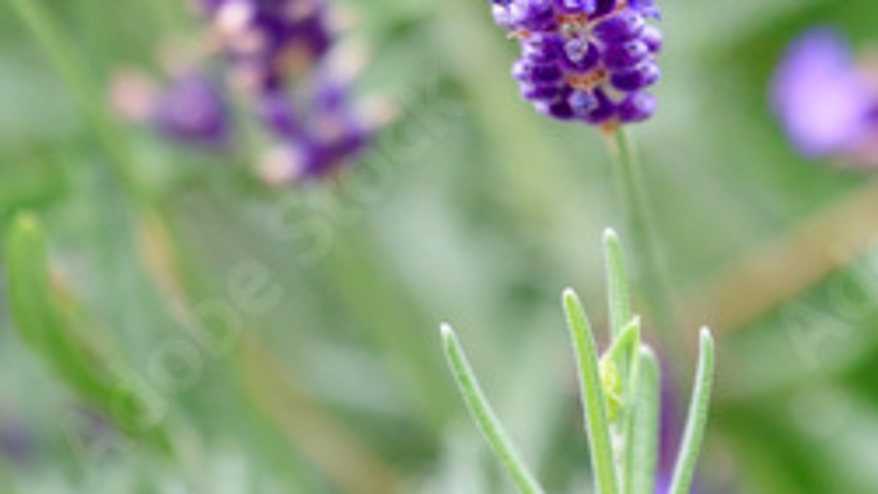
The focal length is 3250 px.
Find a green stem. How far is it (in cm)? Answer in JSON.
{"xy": [645, 239], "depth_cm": 30.0}
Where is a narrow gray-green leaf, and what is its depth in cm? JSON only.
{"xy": [526, 481], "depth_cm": 25.8}
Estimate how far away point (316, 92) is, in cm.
35.0
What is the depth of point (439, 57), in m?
0.442
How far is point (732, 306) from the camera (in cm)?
42.3
